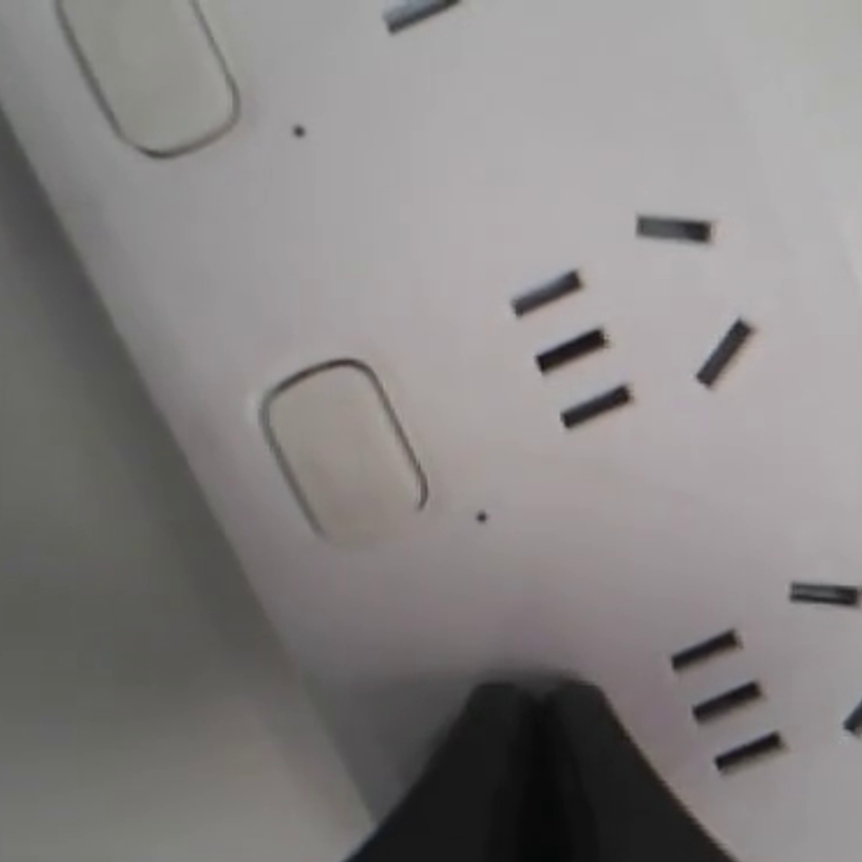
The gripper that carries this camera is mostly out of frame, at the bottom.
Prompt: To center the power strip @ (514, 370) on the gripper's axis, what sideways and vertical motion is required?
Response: 2 millimetres left; 46 millimetres up

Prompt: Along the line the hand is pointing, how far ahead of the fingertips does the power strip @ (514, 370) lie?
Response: approximately 11 millimetres

